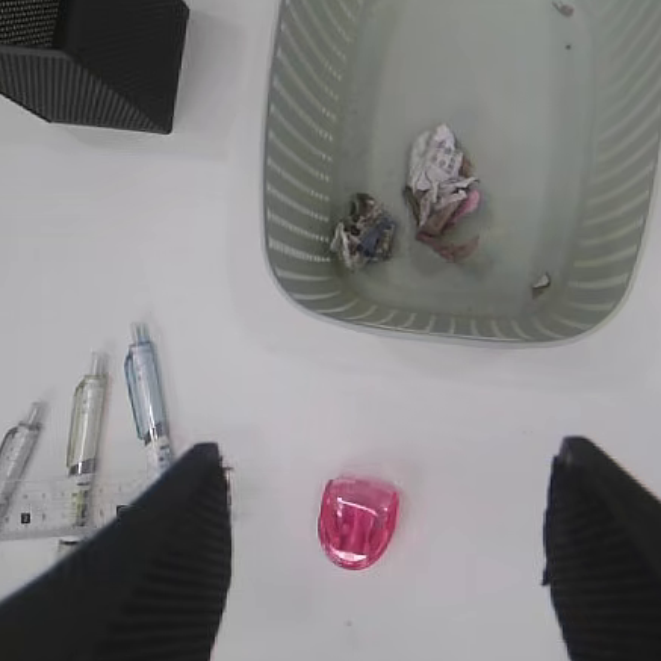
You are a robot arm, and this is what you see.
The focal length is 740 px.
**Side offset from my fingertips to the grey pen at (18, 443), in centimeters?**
18.5 to the left

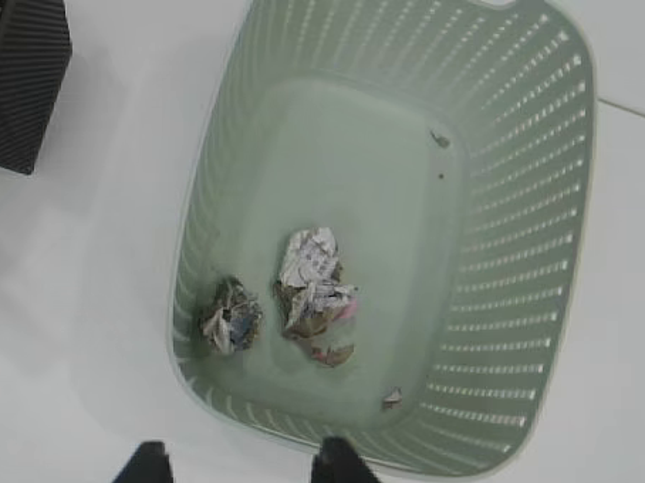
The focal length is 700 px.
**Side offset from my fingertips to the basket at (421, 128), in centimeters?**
10.5 to the right

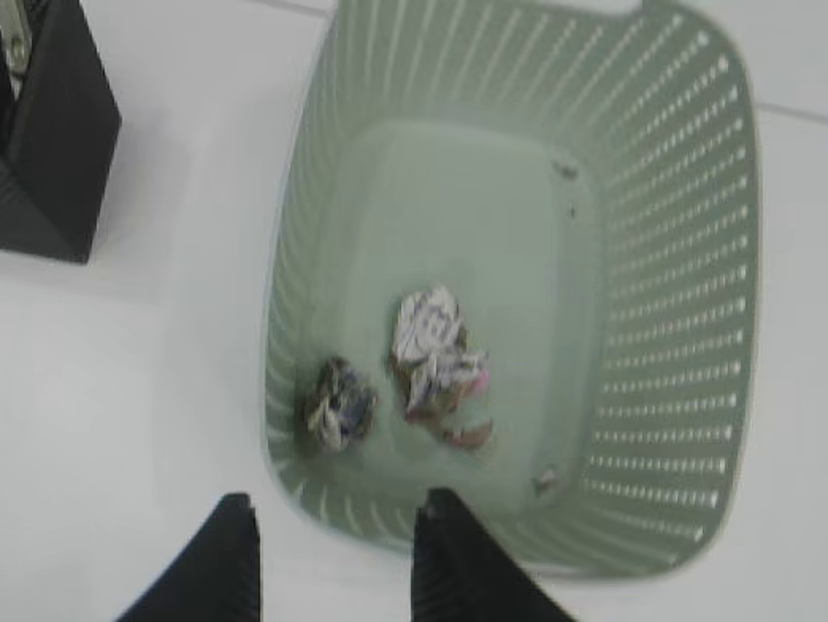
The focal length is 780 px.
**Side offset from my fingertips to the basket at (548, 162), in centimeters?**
10.3 to the right

